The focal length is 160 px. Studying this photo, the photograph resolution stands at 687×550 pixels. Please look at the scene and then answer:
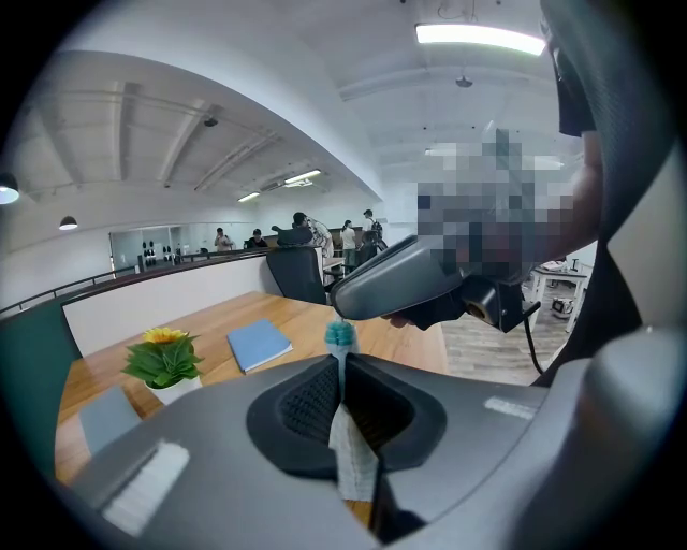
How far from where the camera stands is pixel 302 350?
419 mm

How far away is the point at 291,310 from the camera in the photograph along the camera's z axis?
2.188 ft

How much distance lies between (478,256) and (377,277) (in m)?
0.066

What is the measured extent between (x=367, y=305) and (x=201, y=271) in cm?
89.6

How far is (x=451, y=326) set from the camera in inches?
68.90

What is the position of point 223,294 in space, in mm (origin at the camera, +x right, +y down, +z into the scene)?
(-643, 113, 757)

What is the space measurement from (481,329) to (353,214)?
4172mm

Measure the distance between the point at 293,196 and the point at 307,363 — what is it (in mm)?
5806

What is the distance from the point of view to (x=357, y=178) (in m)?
2.629

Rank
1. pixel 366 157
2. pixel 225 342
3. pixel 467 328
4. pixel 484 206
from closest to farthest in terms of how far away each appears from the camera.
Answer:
pixel 484 206 < pixel 225 342 < pixel 467 328 < pixel 366 157

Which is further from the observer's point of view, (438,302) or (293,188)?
(293,188)

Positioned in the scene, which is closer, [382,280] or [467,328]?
[382,280]

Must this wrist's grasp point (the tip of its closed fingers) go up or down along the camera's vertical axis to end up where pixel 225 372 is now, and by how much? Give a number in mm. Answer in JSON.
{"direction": "down", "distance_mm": 191}

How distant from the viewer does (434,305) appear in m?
0.131

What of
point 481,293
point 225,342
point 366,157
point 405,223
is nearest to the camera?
point 481,293

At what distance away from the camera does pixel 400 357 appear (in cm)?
38.0

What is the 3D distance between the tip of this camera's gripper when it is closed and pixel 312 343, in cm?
39.0

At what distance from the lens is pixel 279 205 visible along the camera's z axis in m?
5.138

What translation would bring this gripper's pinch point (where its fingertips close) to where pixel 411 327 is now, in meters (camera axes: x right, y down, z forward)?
(0.226, 0.128, 0.401)

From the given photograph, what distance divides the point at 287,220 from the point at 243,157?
2.376 metres

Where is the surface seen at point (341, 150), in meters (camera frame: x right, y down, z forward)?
(-0.013, -1.739, 1.961)

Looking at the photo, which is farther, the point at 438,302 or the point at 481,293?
the point at 438,302

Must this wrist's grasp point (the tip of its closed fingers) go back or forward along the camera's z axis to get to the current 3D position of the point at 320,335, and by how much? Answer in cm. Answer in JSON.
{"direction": "forward", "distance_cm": 38.4}

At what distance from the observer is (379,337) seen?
1.550 feet

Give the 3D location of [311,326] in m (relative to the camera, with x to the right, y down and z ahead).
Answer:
(-0.110, 0.185, 0.552)

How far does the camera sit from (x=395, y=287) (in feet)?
0.266

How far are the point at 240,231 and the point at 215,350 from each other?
6.260m
